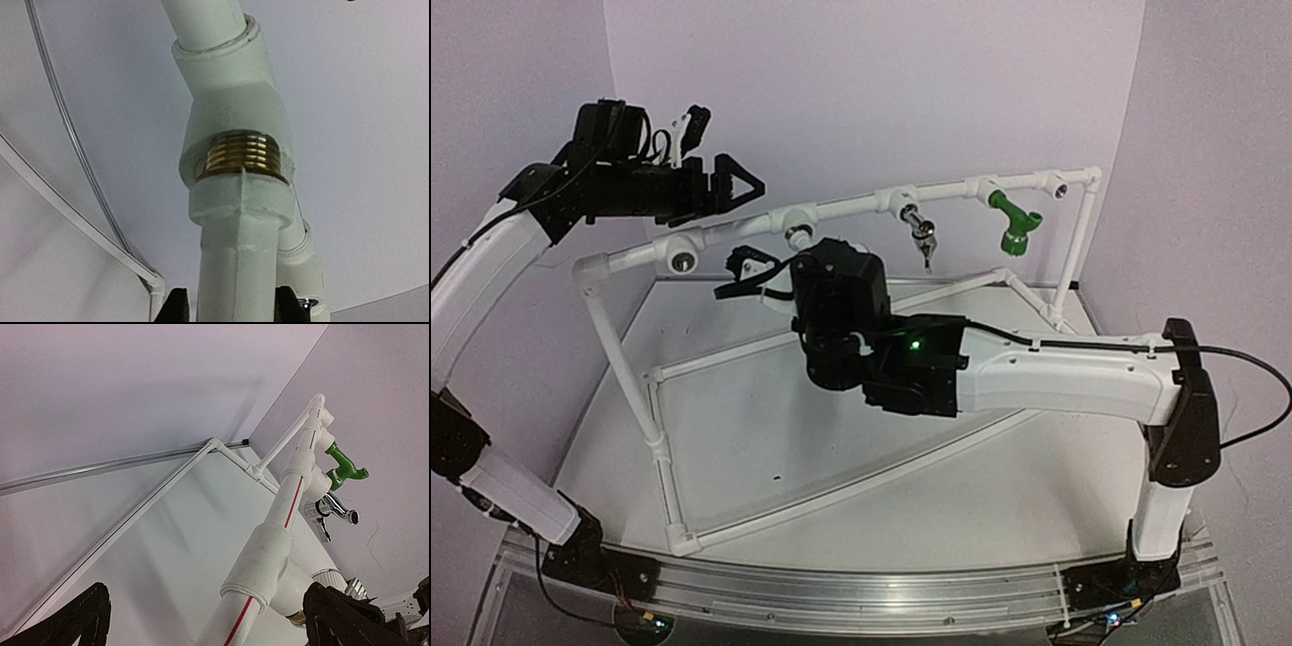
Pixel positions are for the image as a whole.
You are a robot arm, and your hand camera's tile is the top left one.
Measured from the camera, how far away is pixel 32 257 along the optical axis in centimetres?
42.9

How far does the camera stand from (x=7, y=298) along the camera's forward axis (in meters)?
0.36

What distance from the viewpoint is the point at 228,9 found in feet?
0.32

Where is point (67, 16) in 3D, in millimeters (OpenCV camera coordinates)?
(-296, -279, 550)

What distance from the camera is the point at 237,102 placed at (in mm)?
103

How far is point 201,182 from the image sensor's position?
0.08 metres

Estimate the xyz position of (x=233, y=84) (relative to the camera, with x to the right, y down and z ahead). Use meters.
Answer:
(0.006, -0.026, 0.108)

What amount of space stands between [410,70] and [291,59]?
0.23 m

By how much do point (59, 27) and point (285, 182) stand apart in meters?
0.64

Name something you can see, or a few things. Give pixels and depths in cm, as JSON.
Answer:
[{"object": "white faucet", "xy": [235, 278], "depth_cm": 7.0}, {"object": "tee fitting", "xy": [231, 99], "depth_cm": 10.4}]

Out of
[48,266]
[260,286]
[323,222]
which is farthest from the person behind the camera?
[323,222]

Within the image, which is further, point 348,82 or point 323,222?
point 323,222

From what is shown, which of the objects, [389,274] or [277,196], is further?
[389,274]

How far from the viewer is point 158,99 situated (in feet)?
1.96

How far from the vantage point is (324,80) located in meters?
0.54

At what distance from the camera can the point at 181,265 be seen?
749 mm

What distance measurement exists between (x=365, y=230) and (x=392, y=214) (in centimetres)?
7.1

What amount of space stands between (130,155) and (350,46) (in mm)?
477
